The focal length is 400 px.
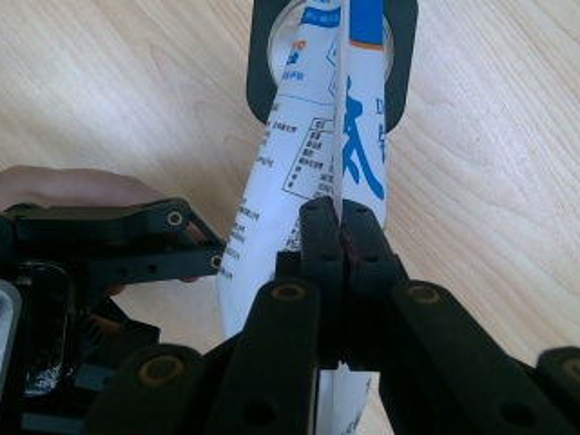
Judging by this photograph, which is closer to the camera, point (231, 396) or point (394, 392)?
point (231, 396)

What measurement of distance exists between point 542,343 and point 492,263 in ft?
0.238

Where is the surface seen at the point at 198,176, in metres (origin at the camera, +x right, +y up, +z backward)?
(-0.062, 0.028, -0.270)

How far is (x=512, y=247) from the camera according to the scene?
26.8 cm

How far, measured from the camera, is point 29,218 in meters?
0.133

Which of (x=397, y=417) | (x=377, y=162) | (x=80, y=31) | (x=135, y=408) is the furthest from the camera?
(x=80, y=31)

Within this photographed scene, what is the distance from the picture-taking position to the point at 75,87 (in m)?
0.265

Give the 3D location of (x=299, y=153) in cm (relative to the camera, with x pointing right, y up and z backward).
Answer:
(0.4, 2.2, -13.7)

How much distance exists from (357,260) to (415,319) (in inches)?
0.74

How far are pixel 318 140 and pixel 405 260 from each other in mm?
164

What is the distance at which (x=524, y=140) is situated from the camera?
0.843ft

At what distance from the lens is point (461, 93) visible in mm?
254

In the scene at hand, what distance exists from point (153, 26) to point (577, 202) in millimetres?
306

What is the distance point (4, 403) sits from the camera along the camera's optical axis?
9.4cm

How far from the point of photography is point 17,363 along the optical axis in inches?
3.79

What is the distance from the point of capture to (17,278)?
13.2cm

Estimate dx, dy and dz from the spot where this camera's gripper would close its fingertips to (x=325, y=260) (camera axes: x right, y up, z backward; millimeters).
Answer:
(-5, -2, 31)

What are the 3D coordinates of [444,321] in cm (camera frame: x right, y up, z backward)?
(2.6, -1.7, -6.5)

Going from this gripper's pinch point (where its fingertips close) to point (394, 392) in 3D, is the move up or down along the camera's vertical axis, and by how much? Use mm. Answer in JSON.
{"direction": "down", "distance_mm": 26}

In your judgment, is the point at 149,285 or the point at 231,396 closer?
the point at 231,396

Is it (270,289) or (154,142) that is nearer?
(270,289)

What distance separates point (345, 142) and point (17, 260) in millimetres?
114

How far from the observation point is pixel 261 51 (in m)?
0.177

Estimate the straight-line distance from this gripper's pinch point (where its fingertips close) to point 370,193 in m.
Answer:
0.023

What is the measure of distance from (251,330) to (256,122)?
0.217 metres

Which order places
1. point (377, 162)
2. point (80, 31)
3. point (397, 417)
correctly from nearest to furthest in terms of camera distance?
point (397, 417) < point (377, 162) < point (80, 31)

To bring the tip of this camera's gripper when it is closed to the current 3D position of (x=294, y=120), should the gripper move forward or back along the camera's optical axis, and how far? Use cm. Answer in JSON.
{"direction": "forward", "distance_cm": 3.3}
